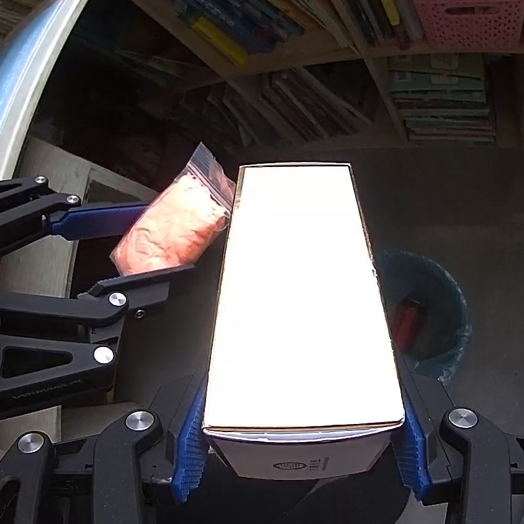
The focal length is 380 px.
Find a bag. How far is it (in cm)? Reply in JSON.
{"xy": [178, 228], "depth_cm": 16.8}
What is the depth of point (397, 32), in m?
0.51
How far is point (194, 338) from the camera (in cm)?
102.6
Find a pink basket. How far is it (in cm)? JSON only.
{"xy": [470, 10], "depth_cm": 40.6}
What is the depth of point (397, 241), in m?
0.87
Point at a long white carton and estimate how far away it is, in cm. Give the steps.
Location: (302, 296)
Edges: (215, 321), (387, 321)
Size in pixels = 387 - 215 = 172 px
Physical size ≈ 4.6 cm
Depth = focal length × physical size / size in pixels = 380 × 4.6 / 172 = 10.2 cm
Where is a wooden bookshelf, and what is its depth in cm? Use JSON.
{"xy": [358, 54], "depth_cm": 58.1}
